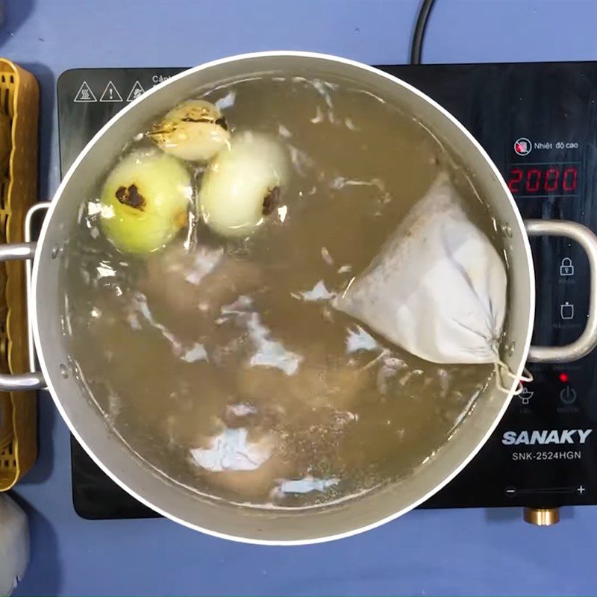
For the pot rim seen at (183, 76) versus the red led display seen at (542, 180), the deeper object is the red led display.
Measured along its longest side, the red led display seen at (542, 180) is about 47 millimetres.
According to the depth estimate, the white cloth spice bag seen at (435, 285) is 689 millimetres from the camera.
